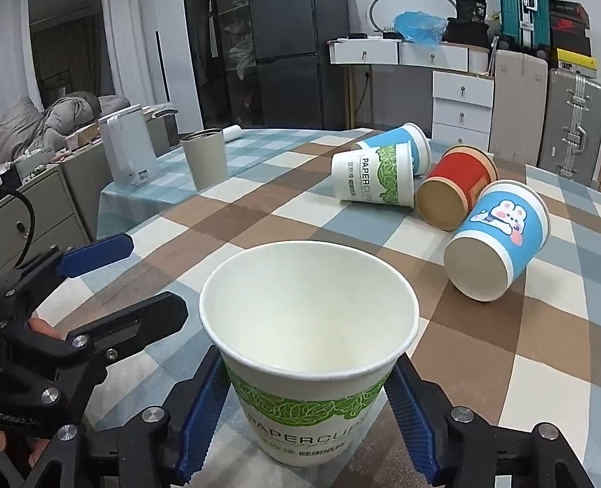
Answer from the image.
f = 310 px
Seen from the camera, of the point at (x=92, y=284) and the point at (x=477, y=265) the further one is the point at (x=92, y=284).
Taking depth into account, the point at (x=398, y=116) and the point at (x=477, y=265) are 98.0 inches apart.
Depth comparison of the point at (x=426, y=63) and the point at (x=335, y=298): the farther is the point at (x=426, y=63).
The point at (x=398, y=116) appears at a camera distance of 92.1 inches.
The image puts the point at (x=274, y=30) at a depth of 81.7 inches.
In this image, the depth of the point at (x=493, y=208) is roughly 8.2 inches.
